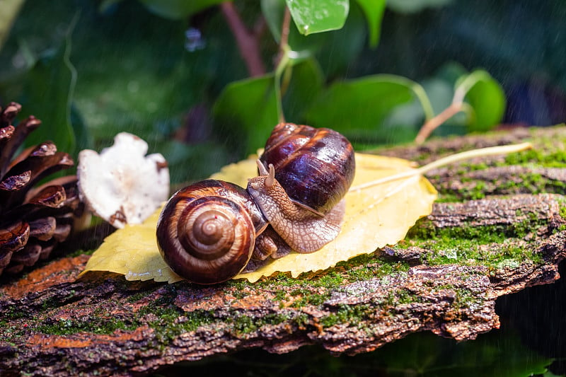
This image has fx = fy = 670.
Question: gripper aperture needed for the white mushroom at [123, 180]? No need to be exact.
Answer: I'd say 4 centimetres.

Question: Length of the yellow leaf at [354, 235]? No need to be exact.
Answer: 14 centimetres.

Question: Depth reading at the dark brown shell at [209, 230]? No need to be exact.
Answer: Its depth is about 23 centimetres.

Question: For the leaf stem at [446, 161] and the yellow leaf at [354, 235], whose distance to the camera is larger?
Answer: I think the leaf stem.

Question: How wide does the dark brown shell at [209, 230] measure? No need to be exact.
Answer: Probably around 4 centimetres.

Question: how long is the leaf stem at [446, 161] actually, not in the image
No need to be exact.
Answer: close to 8 centimetres

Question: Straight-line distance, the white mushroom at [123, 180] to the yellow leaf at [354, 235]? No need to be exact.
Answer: Roughly 10 centimetres.

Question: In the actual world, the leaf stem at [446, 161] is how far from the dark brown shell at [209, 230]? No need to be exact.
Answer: approx 12 centimetres

